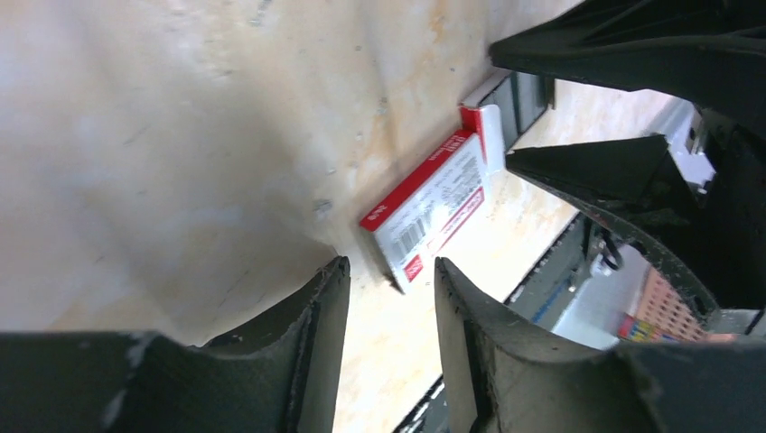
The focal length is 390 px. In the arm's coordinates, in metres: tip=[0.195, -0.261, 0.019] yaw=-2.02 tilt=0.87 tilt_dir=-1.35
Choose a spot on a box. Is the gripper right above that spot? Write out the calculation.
Box: pixel (418, 216)
Going straight down, the gripper lands at: (380, 262)
Gap right in the image ≈ 0.019 m
Gap up in the image ≈ 0.015 m
Image right, in the arm's axes = (cos(yaw), sin(yaw)) = (cos(-2.02), sin(-2.02)) = (-0.434, -0.901)
Image up, in the arm's axes = (-sin(yaw), cos(yaw)) = (0.901, -0.434)
Move = gap right · image right + gap up · image up = 0.019 · (-0.434, -0.901) + 0.015 · (0.901, -0.434) = (0.005, -0.024) m
Goal = tip + move = (0.195, -0.261) + (0.005, -0.024) = (0.200, -0.285) m
Distance to move = √(0.005² + (-0.024)²) = 0.025 m
Lined up (within 0.02 m)? 0.025 ≥ 0.02, so no
